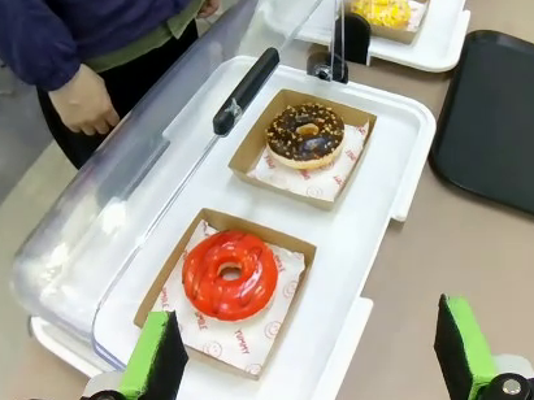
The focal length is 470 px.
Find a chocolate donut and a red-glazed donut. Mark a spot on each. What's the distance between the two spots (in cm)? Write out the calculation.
Chocolate donut: at (305, 134), depth ~ 54.3 cm
Red-glazed donut: at (225, 299), depth ~ 41.8 cm
Difference in the image plane ~ 18.0 cm
Depth difference = 54.3 - 41.8 = 12.5 cm
Total distance = sqrt(difference in the image plane**2 + depth difference**2) = sqrt(18.0**2 + 12.5**2) = 21.9 cm
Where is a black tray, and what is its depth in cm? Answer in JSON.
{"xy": [525, 139], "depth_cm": 56.6}
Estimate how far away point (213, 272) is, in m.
0.434
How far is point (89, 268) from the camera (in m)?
0.305
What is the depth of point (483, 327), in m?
0.419
